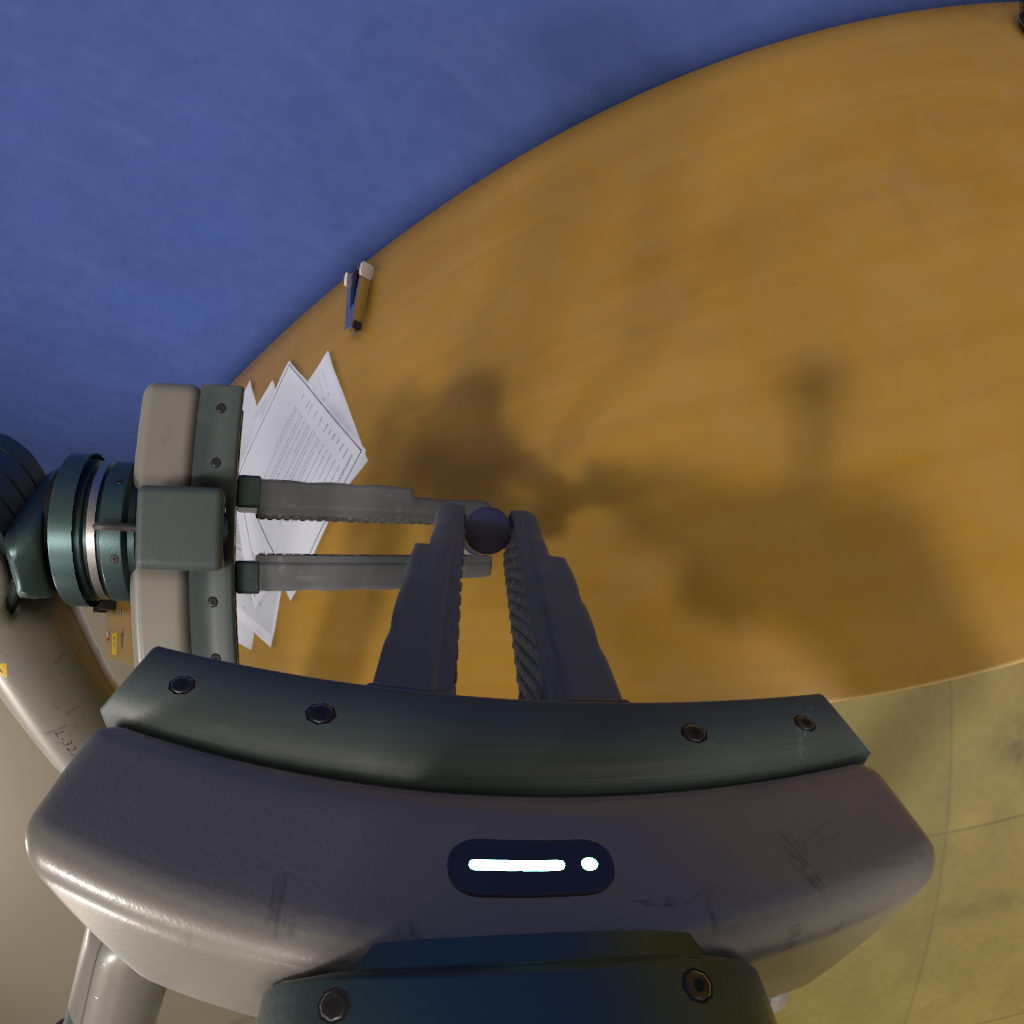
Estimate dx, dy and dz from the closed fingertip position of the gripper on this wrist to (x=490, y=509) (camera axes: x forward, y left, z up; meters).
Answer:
(-0.020, -0.003, 0.010)

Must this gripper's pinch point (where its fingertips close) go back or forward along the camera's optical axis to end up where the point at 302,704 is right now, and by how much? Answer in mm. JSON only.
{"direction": "back", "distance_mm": 141}

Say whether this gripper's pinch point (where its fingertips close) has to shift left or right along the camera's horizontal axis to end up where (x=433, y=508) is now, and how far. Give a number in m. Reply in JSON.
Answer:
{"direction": "left", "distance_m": 0.028}

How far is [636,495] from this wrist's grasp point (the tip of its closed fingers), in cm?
14.7

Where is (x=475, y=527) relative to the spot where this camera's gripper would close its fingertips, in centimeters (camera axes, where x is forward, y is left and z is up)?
(-2.1, 0.2, 0.3)

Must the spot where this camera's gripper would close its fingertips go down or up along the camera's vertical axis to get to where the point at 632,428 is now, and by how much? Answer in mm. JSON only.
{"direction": "up", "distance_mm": 66}

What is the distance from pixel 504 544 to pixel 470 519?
0.02 meters

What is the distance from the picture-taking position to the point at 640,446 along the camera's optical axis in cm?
32.4

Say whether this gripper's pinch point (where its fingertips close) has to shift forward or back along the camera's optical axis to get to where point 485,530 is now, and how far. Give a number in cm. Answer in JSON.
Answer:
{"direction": "back", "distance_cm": 2.1}

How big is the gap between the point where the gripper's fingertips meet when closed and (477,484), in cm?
20.0

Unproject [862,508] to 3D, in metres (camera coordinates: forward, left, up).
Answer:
(0.232, -0.197, 0.002)

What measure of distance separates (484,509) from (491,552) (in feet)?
0.05

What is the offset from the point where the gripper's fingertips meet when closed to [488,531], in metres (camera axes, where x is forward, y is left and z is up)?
(-0.021, -0.002, 0.002)

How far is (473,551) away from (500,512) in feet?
0.08

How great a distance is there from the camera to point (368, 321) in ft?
1.83

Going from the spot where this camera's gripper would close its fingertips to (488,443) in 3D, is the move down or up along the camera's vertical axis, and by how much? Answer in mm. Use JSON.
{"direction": "up", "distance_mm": 65}

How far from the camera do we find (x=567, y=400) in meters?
0.37

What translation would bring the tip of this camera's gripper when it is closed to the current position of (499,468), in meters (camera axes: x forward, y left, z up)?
(0.186, -0.001, 0.044)

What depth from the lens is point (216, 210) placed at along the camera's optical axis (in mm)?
458

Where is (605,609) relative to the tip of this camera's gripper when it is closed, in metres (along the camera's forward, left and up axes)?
(0.111, -0.073, -0.055)
